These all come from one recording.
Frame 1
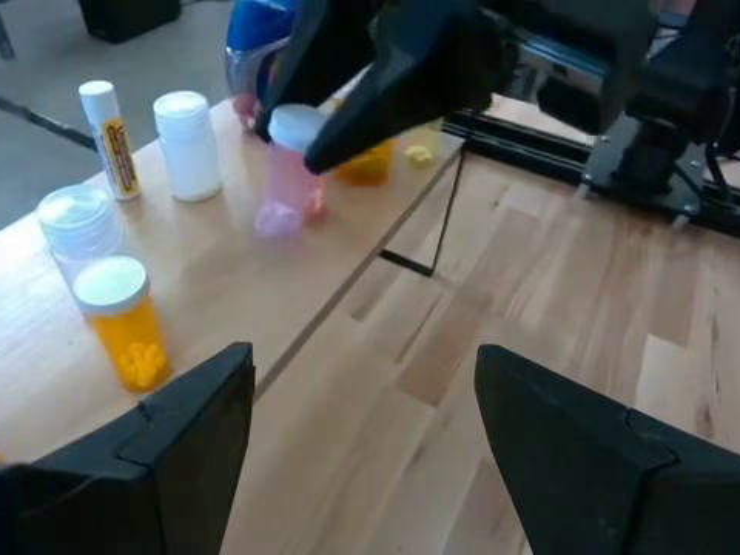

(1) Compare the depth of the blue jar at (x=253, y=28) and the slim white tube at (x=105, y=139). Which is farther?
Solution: The blue jar
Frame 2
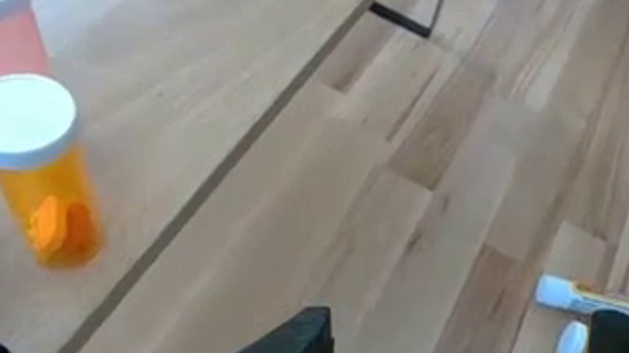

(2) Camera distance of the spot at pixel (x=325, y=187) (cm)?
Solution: 42.9 centimeters
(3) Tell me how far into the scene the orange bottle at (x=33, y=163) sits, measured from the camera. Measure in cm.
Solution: 17.3 centimeters
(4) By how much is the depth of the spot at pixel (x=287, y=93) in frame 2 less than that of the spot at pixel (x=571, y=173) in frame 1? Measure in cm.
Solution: 34.9 centimeters
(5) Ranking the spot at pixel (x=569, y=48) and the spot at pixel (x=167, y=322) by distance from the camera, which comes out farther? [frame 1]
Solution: The spot at pixel (x=167, y=322)
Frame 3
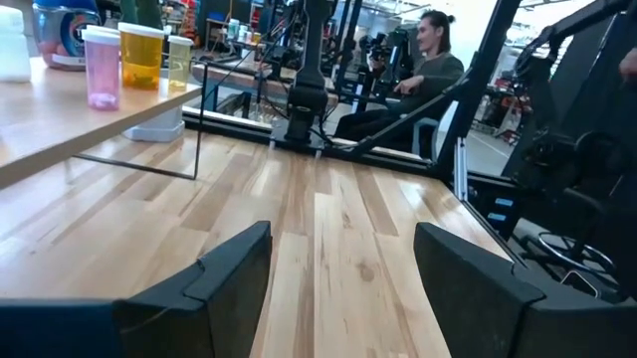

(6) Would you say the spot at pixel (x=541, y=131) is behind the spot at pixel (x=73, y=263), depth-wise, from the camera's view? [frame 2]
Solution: Yes
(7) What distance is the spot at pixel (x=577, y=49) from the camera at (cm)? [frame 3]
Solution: 256.9 centimeters
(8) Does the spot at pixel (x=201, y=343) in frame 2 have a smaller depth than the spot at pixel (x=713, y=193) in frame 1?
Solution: Yes
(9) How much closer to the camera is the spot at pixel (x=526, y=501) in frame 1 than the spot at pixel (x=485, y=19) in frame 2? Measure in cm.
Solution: 46.4 centimeters
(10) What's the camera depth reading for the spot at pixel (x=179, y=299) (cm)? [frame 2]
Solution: 37.4 centimeters
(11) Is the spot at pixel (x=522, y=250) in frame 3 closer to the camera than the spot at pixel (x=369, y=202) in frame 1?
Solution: No
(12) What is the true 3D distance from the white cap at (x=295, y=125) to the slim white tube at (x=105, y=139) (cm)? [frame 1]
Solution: 15.1 centimeters
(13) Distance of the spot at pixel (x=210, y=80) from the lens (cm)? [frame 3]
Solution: 167.1 centimeters
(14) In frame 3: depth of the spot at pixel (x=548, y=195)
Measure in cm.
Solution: 81.2 centimeters
